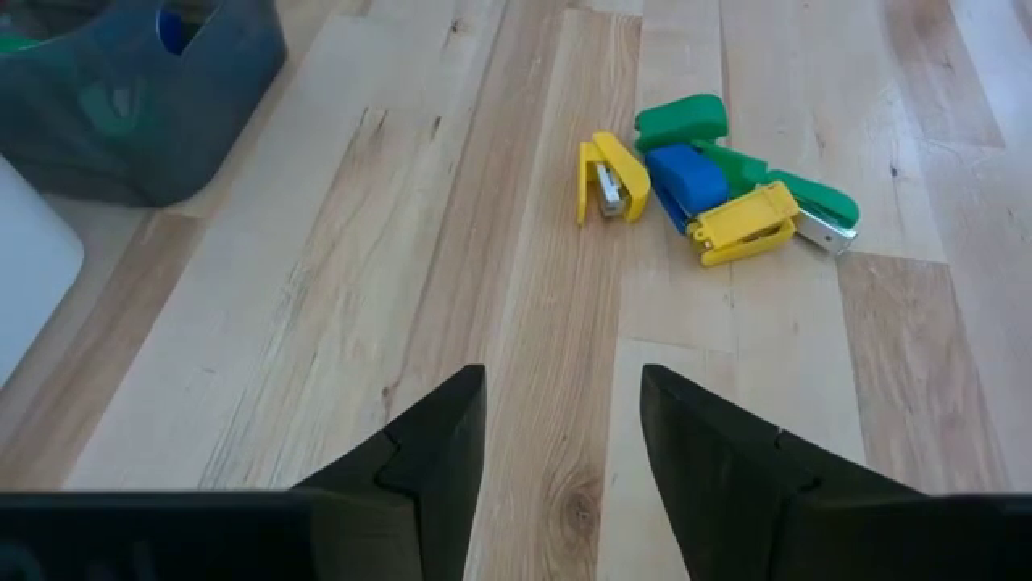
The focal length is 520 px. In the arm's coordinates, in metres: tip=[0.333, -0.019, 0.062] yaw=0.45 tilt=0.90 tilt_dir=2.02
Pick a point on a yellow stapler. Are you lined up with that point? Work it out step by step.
Yellow stapler: pixel (610, 168)
Where the gripper would land if lowered vertically: (551, 471)
Error right in the picture ≈ 0.028 m
Error up in the picture ≈ 0.118 m
Picture right, in the arm's axes = (cos(yaw), sin(yaw)) = (cos(0.45), sin(0.45)) = (0.900, 0.435)
Picture up, in the arm's axes = (-sin(yaw), cos(yaw)) = (-0.435, 0.900)
Move = error right × picture right + error up × picture up = 0.028 × (0.900, 0.435) + 0.118 × (-0.435, 0.900) = (-0.026, 0.118) m
Target = tip + move = (0.333, -0.019) + (-0.026, 0.118) = (0.307, 0.099) m
Length of the move = √((-0.026)² + 0.118²) = 0.121 m
Lined up (within 0.02 m)? 0.121 ≥ 0.02, so no
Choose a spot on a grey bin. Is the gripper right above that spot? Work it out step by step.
Grey bin: pixel (123, 112)
Where the gripper would land if lowered vertically: (551, 471)
Error right in the picture ≈ -0.158 m
Error up in the picture ≈ 0.119 m
Picture right, in the arm's axes = (cos(yaw), sin(yaw)) = (cos(0.45), sin(0.45)) = (0.900, 0.435)
Picture up, in the arm's axes = (-sin(yaw), cos(yaw)) = (-0.435, 0.900)
Move = error right × picture right + error up × picture up = -0.158 × (0.900, 0.435) + 0.119 × (-0.435, 0.900) = (-0.194, 0.038) m
Target = tip + move = (0.333, -0.019) + (-0.194, 0.038) = (0.139, 0.019) m
Length of the move = √((-0.194)² + 0.038²) = 0.198 m
Lined up (within 0.02 m)? 0.198 ≥ 0.02, so no
